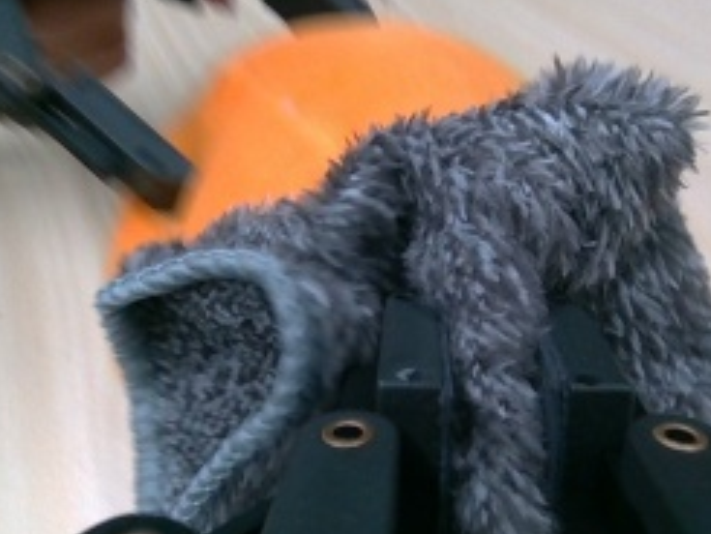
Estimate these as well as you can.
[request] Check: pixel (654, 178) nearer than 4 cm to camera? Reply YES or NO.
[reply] NO
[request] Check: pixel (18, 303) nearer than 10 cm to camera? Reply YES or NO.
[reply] NO
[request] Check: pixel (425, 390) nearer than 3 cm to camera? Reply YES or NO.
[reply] NO
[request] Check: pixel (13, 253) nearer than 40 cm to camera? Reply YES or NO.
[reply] YES
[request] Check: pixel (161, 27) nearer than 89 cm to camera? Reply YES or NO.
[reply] YES
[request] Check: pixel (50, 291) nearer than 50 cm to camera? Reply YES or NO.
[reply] YES
